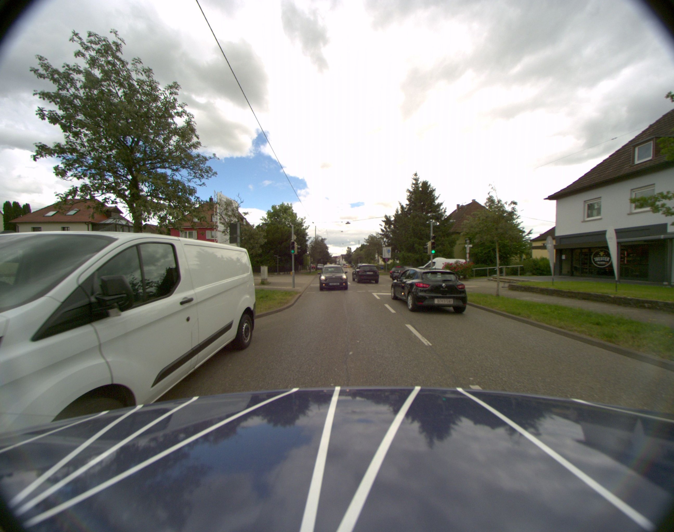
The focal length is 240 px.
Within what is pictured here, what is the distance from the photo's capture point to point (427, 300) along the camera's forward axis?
700 centimetres

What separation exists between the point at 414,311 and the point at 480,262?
35637mm

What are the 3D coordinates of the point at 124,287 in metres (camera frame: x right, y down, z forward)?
(-1.88, 0.17, 2.08)

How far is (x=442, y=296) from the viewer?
700cm

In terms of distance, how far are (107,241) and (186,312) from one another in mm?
50082

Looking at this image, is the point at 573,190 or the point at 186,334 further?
the point at 573,190

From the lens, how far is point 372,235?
45035mm

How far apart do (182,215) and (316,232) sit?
49993 millimetres

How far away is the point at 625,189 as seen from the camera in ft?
46.8

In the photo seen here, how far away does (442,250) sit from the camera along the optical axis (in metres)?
31.2

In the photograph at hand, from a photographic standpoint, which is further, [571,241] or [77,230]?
[77,230]

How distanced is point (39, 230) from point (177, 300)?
5874cm

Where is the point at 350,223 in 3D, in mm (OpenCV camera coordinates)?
(1223, -4739, 24722)

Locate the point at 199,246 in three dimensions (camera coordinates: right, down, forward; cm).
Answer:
(-2201, -346, 3758)

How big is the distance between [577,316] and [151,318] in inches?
372

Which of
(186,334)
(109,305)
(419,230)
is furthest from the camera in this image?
(419,230)

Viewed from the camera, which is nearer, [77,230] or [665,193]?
[665,193]

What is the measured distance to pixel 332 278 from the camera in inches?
561

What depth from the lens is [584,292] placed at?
9651 mm

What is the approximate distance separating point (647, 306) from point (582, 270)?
15077 mm

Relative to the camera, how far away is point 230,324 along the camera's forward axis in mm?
3917

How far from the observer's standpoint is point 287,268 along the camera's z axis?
36163 millimetres

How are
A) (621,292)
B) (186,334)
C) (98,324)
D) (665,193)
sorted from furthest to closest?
(665,193) → (621,292) → (186,334) → (98,324)
